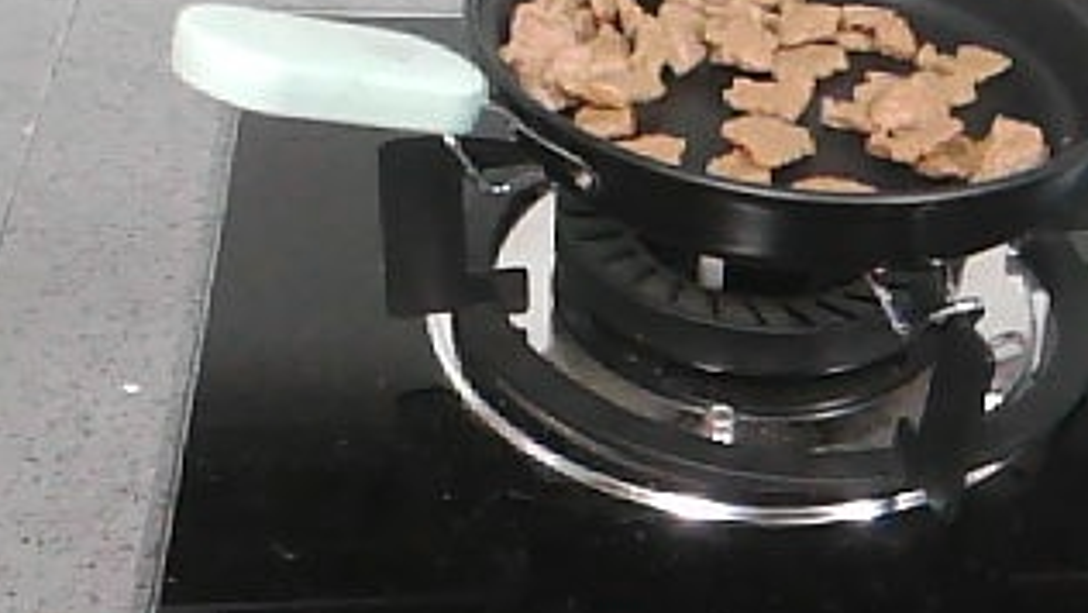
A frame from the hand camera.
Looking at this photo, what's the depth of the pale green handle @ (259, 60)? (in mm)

319 mm

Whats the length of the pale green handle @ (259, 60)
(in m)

0.062 m

